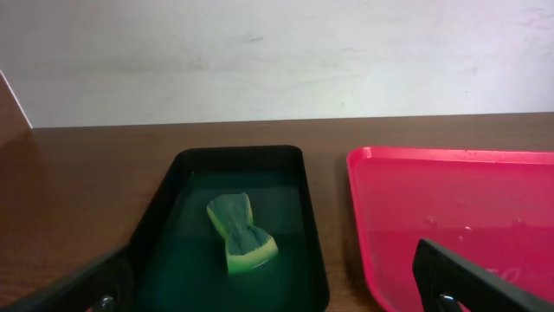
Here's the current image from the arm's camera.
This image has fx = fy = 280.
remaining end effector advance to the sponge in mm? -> Approximately 146 mm
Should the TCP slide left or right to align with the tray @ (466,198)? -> Right
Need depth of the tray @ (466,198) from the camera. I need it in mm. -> Approximately 375 mm
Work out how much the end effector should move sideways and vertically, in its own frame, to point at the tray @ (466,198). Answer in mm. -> 254 mm right, 143 mm down
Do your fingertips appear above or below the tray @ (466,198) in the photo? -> Below
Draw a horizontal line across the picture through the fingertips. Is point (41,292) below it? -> Yes
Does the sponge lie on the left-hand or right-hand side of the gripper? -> Left
